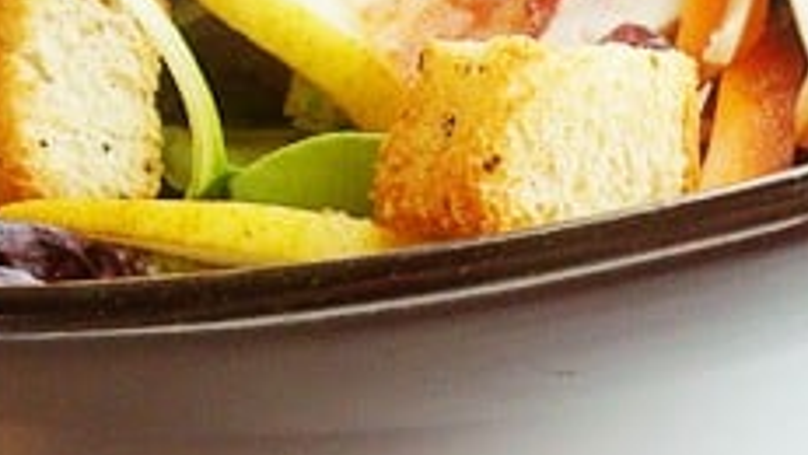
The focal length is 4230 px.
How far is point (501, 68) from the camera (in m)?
0.487
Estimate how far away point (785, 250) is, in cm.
45.3
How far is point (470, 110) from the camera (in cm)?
48.5
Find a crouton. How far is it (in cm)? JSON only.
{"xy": [536, 134], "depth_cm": 48.5}
